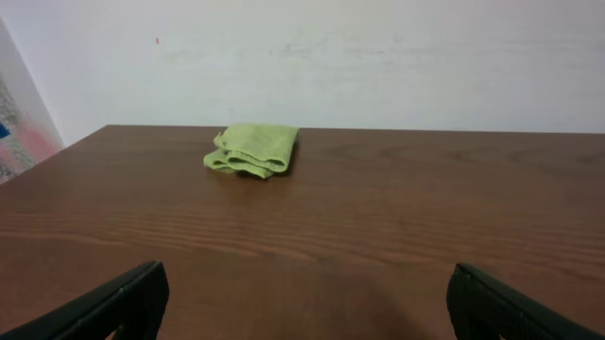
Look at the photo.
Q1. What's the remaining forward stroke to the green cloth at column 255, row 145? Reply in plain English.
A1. Counting only the direction the gripper points, the green cloth at column 255, row 145 is ahead of the jaw tips by 37.8 cm.

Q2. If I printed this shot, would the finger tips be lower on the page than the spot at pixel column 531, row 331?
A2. No.

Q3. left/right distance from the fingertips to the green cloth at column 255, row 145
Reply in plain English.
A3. The horizontal offset in the image from the tool tip to the green cloth at column 255, row 145 is 7.7 cm left.

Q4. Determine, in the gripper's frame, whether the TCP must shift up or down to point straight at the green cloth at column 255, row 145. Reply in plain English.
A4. To aim directly at the green cloth at column 255, row 145, the end effector must shift, in its own frame, down.

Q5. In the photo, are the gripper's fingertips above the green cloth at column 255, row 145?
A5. No.

